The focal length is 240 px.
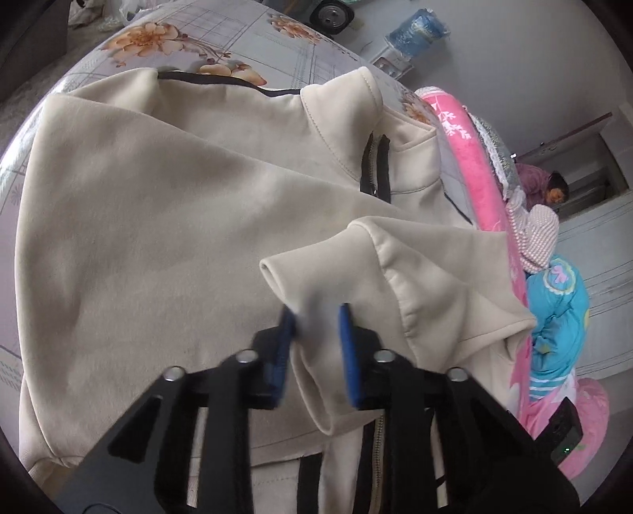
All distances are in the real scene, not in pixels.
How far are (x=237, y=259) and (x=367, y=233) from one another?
0.261 ft

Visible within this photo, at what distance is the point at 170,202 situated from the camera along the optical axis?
10.4 cm

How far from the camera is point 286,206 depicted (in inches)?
5.77

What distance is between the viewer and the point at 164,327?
90 mm

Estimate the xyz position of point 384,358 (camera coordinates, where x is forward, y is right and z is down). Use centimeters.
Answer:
(7.8, 2.3, 3.7)

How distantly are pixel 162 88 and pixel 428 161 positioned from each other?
25.9 centimetres

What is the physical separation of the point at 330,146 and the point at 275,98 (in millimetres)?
58

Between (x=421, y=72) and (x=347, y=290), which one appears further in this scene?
(x=421, y=72)

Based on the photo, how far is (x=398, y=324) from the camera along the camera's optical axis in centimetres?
14.1

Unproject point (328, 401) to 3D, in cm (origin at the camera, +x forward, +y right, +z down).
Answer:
(11.3, 0.6, 8.1)

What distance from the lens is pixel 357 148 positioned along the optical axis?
0.603ft

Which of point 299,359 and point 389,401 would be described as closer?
point 389,401

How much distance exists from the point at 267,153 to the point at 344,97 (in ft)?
0.24

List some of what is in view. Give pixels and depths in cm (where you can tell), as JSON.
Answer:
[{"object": "collar", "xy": [340, 118], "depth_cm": 16.2}, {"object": "beige zip jacket", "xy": [158, 237], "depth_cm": 9.6}, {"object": "floral bed sheet", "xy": [197, 35]}, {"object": "person", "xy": [550, 189]}]

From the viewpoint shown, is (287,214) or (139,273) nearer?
(139,273)

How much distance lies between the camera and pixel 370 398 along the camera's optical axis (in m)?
0.07

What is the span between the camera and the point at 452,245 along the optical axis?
18.6 cm

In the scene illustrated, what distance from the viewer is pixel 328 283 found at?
12.8 centimetres
